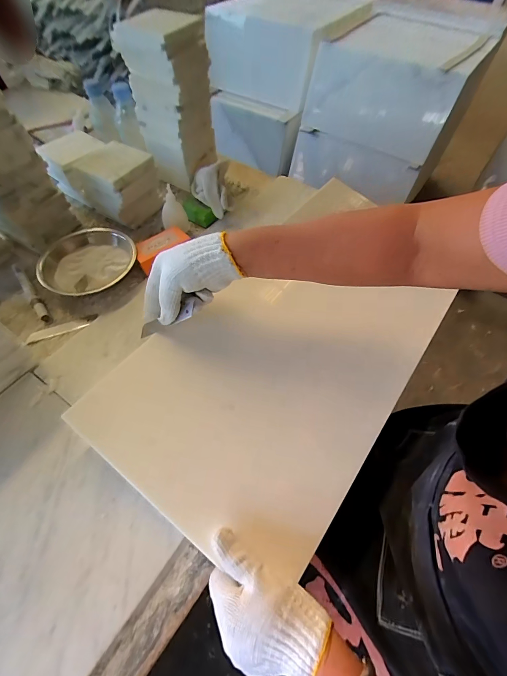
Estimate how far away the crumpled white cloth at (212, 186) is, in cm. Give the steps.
Endpoints: (218, 160), (219, 219)
True size ≈ 11.1 cm
Size in pixels = sqrt((219 - 218)^2 + (219 - 160)^2) = 59 px
Focal length ≈ 310 px
Depth = focal length * true size / size in pixels = 310 * 11.1 / 59 = 58.3 cm
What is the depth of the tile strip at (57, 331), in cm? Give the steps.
Endpoints: (26, 339), (96, 319)
True size ≈ 11.1 cm
Size in pixels = sqrt((96 - 26)^2 + (339 - 319)^2) = 73 px
Depth = focal length * true size / size in pixels = 310 * 11.1 / 73 = 47.1 cm
